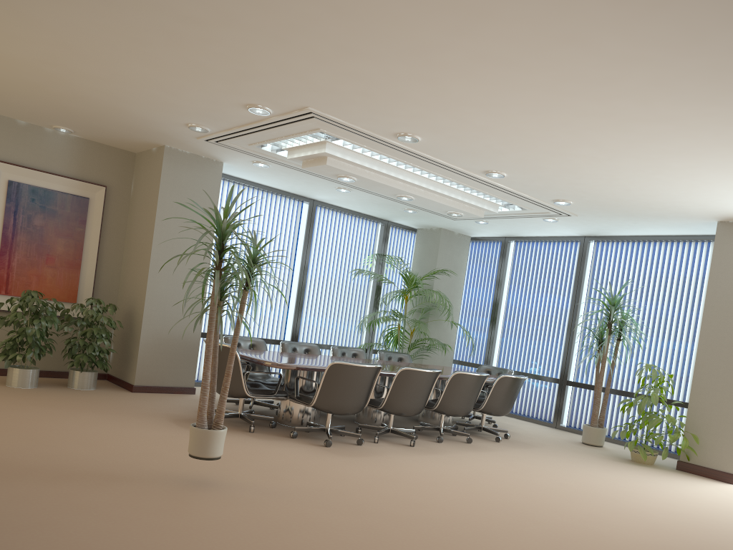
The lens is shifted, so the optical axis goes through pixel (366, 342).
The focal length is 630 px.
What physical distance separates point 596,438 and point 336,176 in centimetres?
494

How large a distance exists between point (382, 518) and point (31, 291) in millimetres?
5206

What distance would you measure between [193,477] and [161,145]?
189 inches

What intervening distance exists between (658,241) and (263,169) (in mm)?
5662

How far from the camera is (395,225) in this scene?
11.1 metres

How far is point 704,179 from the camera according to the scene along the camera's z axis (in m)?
5.96

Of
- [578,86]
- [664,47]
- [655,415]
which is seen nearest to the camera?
[664,47]

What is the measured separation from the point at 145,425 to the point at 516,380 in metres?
4.37

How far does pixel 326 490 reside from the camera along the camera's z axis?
15.2 feet

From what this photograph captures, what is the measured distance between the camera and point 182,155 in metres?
7.81

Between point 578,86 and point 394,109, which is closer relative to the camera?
point 578,86

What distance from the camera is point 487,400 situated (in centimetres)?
780

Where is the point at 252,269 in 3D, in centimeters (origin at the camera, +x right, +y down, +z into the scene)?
(-78, -50, 433)

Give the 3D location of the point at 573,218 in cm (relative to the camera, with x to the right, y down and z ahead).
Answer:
(281, -169, 857)

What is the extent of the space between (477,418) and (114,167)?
6.03m

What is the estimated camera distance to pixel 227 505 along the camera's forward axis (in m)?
3.99

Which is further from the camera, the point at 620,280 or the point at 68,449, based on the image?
the point at 620,280

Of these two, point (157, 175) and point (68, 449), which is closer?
point (68, 449)

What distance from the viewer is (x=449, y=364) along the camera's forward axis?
11.5 meters

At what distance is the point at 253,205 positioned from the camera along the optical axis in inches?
369

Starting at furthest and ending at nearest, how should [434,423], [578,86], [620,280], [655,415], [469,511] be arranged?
[620,280] → [434,423] → [655,415] → [469,511] → [578,86]

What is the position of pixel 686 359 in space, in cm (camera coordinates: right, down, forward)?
(439, 24, 867)

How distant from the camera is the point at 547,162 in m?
6.12
